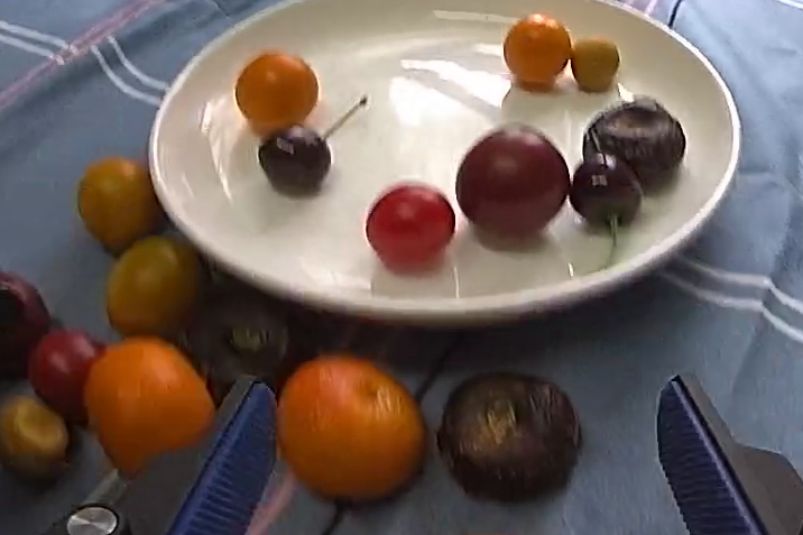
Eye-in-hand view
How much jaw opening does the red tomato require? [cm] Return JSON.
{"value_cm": 3.0}

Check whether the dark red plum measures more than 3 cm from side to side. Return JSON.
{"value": true}

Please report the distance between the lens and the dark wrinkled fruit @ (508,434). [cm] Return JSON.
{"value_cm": 18.6}

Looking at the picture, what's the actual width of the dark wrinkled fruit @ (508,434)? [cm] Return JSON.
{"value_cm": 4.1}

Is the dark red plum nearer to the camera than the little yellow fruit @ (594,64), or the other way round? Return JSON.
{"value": "dark red plum"}

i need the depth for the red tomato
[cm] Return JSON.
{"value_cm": 23.6}

